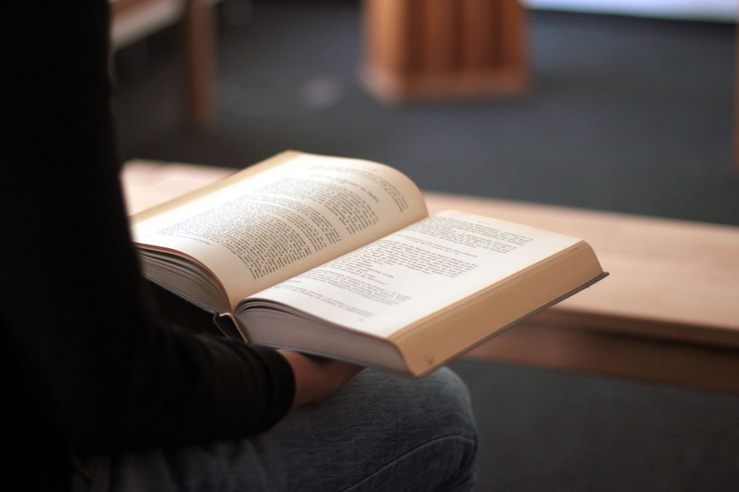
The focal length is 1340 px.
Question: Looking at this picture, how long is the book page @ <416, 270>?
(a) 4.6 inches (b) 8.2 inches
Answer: b

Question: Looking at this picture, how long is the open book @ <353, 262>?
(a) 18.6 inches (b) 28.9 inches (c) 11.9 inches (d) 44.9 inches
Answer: c

